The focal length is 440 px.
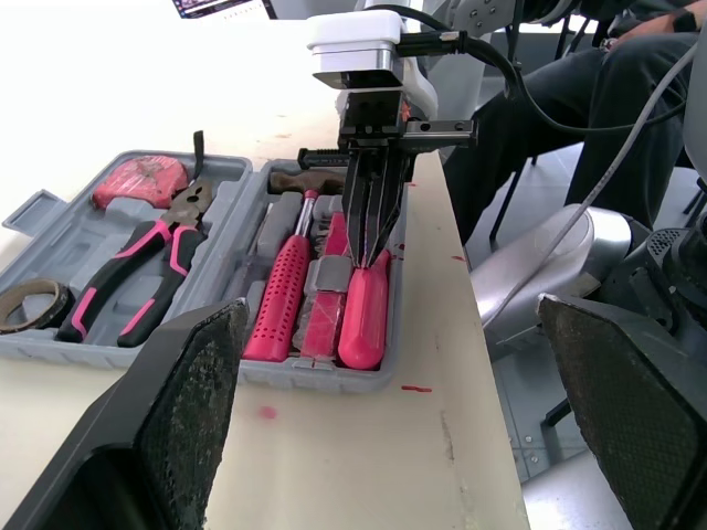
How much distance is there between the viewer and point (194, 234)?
11.29 inches

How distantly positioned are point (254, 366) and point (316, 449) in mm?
51

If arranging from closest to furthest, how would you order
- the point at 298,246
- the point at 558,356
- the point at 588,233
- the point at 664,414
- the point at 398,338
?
the point at 664,414
the point at 558,356
the point at 398,338
the point at 298,246
the point at 588,233

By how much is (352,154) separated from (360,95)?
0.112 feet

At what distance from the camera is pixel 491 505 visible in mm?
194

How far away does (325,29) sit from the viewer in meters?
0.193

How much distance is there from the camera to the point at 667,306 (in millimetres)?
295

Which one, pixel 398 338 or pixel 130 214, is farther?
pixel 130 214

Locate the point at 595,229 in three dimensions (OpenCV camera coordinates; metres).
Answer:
(0.209, -0.032, 0.377)

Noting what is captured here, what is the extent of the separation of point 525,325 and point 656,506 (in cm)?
40.0

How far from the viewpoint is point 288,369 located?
0.222 m

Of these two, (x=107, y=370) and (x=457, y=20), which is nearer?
(x=107, y=370)

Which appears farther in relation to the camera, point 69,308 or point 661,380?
point 69,308

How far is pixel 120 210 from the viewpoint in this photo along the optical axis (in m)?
0.311

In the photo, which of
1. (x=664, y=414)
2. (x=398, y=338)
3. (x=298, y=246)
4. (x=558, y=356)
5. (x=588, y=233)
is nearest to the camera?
(x=664, y=414)

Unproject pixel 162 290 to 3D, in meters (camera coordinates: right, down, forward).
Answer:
(-0.112, 0.014, 0.252)

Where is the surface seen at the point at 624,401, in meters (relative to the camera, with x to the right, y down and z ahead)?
(0.045, 0.023, 0.073)

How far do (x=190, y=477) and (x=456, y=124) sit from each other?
225mm

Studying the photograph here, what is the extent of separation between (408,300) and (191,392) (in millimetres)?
215

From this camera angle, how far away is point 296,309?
0.250 m

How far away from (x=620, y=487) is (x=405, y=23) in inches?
8.93

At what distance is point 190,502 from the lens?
0.067 metres

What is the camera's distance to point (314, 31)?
194mm
